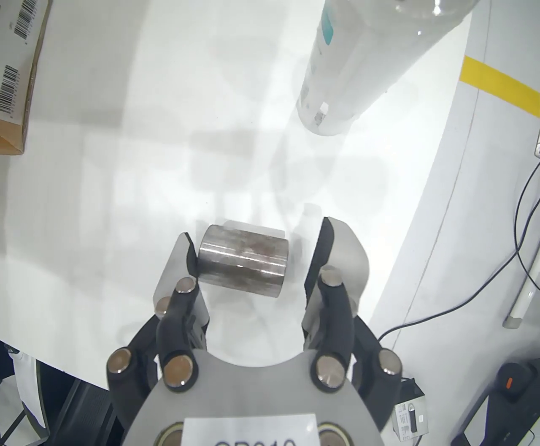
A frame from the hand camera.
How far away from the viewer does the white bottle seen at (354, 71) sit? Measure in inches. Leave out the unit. 2.8
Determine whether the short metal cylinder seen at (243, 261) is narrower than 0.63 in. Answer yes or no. no
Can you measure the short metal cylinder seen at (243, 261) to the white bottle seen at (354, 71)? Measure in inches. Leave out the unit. 3.9
